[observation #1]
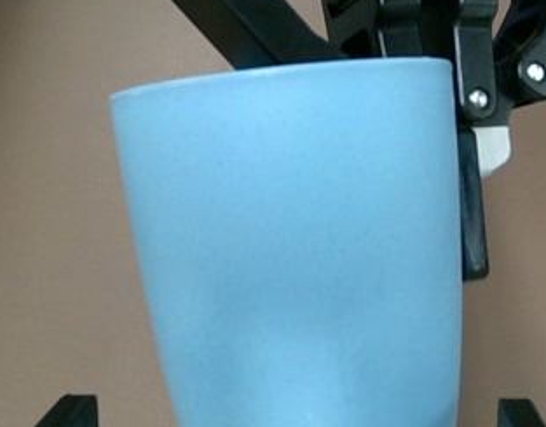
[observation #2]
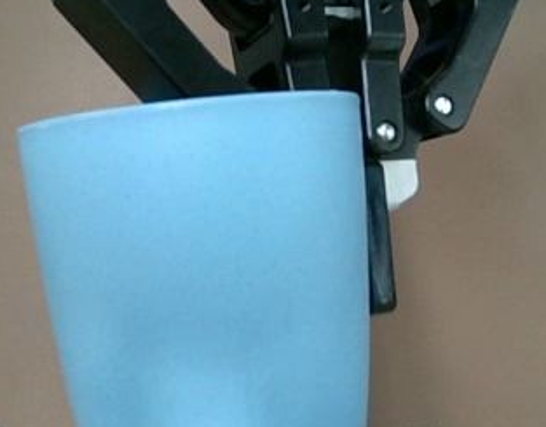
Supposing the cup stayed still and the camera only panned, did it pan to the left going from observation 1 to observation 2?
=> no
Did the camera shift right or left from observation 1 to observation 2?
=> right
